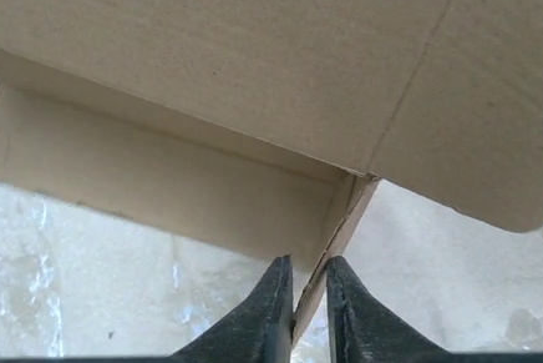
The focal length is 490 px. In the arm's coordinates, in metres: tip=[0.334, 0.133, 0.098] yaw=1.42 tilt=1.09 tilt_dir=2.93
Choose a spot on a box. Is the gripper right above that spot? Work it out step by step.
Box: pixel (453, 54)
Where the gripper would land: (288, 282)
Offset right in the image ≈ 0.027 m
Offset up in the image ≈ 0.041 m
Image right, in the arm's axes = (cos(yaw), sin(yaw)) = (cos(1.42), sin(1.42)) = (0.150, 0.989)
Image up, in the arm's axes = (-sin(yaw), cos(yaw)) = (-0.989, 0.150)
Move = offset right × image right + offset up × image up = 0.027 × (0.150, 0.989) + 0.041 × (-0.989, 0.150) = (-0.036, 0.033) m
Goal = tip + move = (0.334, 0.133) + (-0.036, 0.033) = (0.298, 0.166) m
Distance to move = √((-0.036)² + 0.033²) = 0.049 m
Lined up (within 0.02 m)? 0.049 ≥ 0.02, so no
